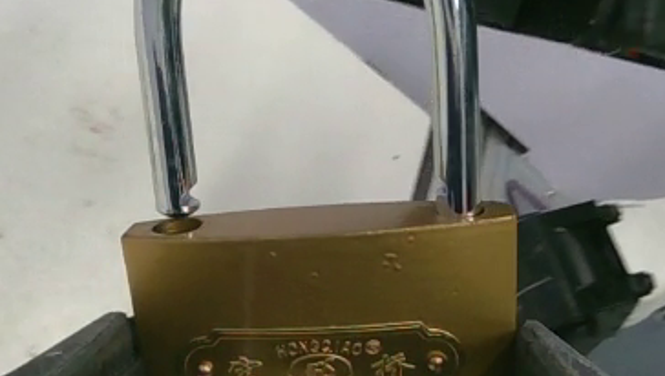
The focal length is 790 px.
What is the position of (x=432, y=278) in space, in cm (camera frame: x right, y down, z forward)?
(1.6, 1.5, 12.9)

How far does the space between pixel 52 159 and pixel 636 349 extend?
54.2 centimetres

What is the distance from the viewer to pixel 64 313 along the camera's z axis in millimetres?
392

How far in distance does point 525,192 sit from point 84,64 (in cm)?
42.7

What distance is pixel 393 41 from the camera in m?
0.723

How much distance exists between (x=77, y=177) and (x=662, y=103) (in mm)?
519

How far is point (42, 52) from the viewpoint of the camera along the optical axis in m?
0.481

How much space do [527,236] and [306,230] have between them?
338 millimetres

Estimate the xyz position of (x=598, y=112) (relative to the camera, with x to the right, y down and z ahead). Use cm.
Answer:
(24.8, -7.0, 73.6)

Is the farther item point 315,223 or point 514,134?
point 514,134

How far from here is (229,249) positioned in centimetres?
12.9

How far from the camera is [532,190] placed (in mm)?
760

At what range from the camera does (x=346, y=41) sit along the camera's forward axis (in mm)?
732

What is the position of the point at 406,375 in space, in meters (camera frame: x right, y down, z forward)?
(0.013, 0.032, 0.132)

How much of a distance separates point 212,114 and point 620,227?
0.272m

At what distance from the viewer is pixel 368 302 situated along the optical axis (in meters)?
0.129

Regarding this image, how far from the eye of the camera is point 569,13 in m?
0.208

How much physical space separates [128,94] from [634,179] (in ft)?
1.634

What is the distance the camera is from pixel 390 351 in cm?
13.1
